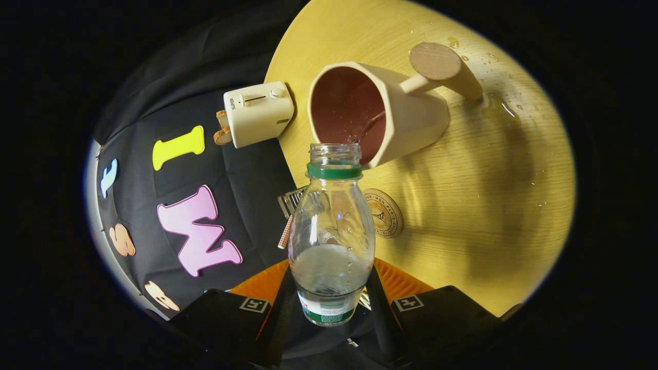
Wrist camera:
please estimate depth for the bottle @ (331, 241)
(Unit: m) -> About 0.088 meters.
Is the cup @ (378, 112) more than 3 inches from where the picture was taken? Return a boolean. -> true
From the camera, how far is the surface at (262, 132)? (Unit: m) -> Depth: 0.377 meters.
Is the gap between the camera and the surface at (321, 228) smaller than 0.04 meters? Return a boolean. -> false
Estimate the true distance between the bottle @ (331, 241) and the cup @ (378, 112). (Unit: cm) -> Around 14.3 centimeters.
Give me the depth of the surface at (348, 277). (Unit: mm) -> 91 millimeters or so.
